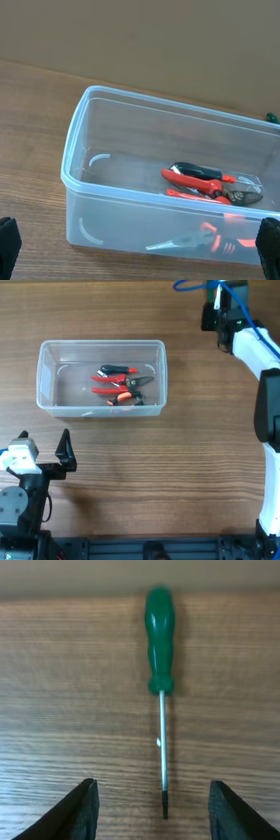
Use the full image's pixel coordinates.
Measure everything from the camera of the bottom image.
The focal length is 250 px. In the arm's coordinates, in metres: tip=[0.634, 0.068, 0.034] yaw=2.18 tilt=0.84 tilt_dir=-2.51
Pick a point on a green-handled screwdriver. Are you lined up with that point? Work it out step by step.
Green-handled screwdriver: at (161, 677)
Where the gripper would land if lowered straight down: (155, 796)
Error right in the picture: about 0.003 m
Error up in the picture: about 0.064 m
Picture right, in the arm's axes = (cos(yaw), sin(yaw)) = (cos(2.18), sin(2.18)) = (-0.572, 0.820)
Picture up, in the arm's axes = (-sin(yaw), cos(yaw)) = (-0.820, -0.572)
Move = error right * picture right + error up * picture up = 0.003 * (-0.572, 0.820) + 0.064 * (-0.820, -0.572) = (-0.054, -0.034) m
Goal = tip + move = (0.634, 0.068) + (-0.054, -0.034) = (0.580, 0.034) m
Length of the move = sqrt((-0.054)^2 + (-0.034)^2) = 0.064 m
Lined up (within 0.02 m)? 0.064 >= 0.02, so no
